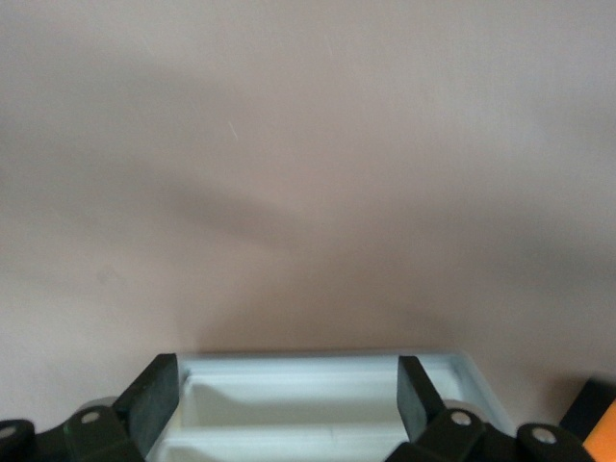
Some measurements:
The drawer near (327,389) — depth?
approx. 36.1cm

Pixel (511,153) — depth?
approx. 29.9cm

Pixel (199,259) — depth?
approx. 33.5cm

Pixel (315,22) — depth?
approx. 26.7cm

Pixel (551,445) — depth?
approx. 9.1cm

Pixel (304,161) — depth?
approx. 30.3cm

